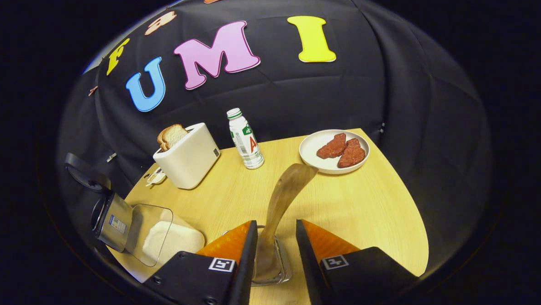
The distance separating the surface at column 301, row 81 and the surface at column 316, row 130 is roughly 10.5 in.
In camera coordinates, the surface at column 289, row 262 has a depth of 6.9 in.
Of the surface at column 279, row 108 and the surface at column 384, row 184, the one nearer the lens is the surface at column 384, row 184.
